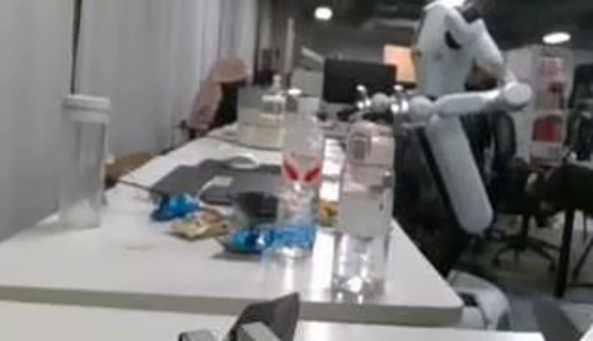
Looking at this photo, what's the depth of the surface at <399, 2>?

Maybe 274.9in.

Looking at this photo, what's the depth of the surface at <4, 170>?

Maybe 99.0in.

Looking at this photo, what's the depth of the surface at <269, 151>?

Maybe 88.9in.

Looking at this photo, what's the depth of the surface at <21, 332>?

Maybe 23.0in.

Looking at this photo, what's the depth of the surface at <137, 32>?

Maybe 158.9in.

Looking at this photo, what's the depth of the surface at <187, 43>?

Maybe 219.0in.

